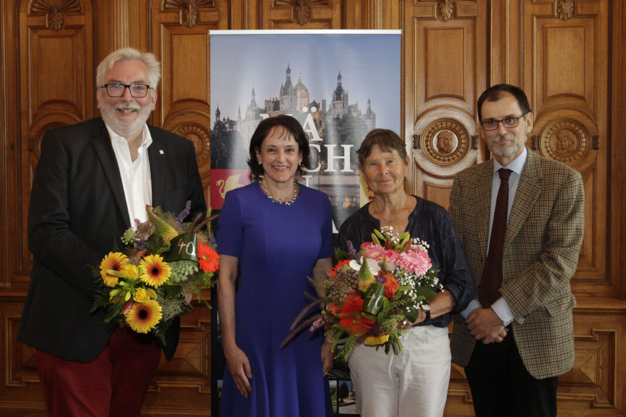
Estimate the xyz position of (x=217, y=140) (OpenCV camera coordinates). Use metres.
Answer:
(-0.67, -0.48, 3.31)

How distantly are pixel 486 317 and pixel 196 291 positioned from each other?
4.46ft

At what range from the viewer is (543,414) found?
226 centimetres

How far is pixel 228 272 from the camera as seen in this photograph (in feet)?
7.68

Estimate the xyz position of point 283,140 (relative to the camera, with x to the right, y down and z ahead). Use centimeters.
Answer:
(-15, -34, 235)

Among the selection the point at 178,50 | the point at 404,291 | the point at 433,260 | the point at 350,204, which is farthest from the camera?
the point at 178,50

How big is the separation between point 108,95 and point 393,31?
200 cm

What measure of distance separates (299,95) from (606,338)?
3.12 metres

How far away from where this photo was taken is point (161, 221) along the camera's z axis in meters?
1.87

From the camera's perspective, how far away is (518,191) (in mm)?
2355

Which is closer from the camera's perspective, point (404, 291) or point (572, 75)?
point (404, 291)

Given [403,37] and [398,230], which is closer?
[398,230]

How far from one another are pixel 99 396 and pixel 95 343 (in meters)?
0.26

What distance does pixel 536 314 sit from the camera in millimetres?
2271

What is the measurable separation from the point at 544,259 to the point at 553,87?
7.53 feet

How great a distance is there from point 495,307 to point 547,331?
27 centimetres

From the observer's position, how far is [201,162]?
4.12 metres

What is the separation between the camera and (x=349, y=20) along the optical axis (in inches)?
157

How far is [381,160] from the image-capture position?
86.0 inches

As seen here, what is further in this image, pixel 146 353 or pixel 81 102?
pixel 81 102

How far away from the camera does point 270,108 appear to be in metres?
3.34

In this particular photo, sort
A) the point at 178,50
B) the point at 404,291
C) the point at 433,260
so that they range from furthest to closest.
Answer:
the point at 178,50
the point at 433,260
the point at 404,291

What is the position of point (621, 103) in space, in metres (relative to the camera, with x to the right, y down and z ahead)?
(2.54, -0.86, 3.89)
